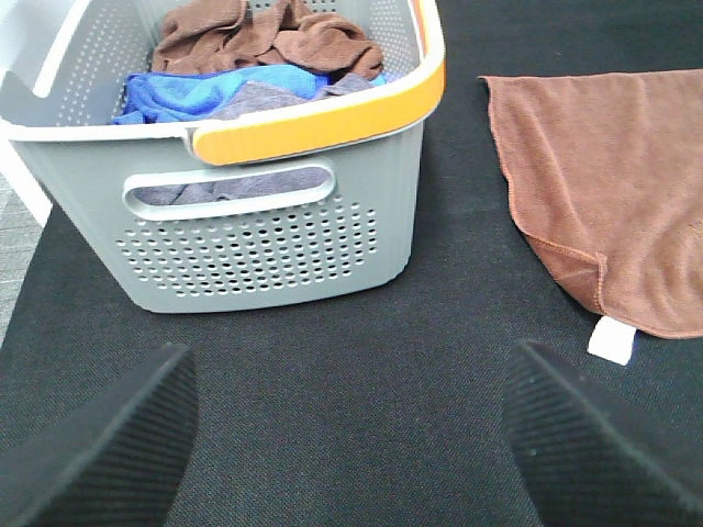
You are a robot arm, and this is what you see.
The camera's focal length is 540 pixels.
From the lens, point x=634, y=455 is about 2.9 in away.
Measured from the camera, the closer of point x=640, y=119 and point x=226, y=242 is point x=226, y=242.
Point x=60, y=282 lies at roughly 18.1 in from the camera.
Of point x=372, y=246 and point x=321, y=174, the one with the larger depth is point x=372, y=246.
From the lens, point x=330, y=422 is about 14.6 in away.
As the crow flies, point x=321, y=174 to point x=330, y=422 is 6.7 in.
